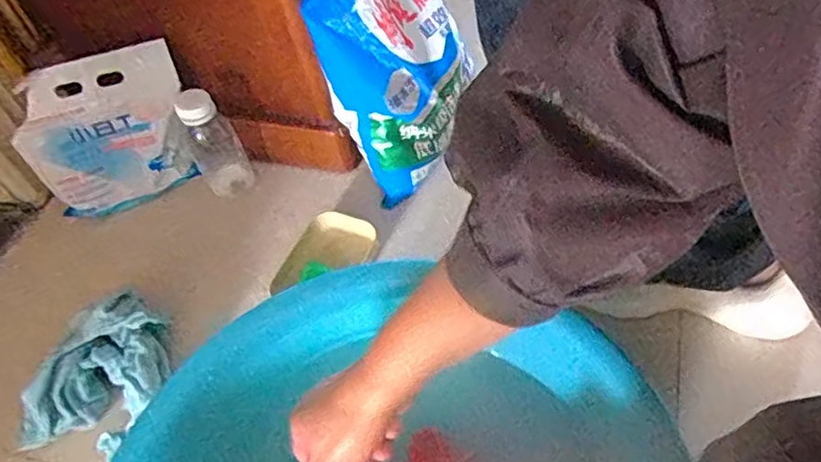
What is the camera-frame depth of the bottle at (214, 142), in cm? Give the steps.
Edge pixels: (186, 89), (238, 192)
True size across the view ≈ 14.0 cm
Size in pixels = √((238 − 186)² + (192 − 89)²) = 115 px
Focal length ≈ 650 px
Depth = focal length × true size / size in pixels = 650 × 14.0 / 115 = 79.1 cm
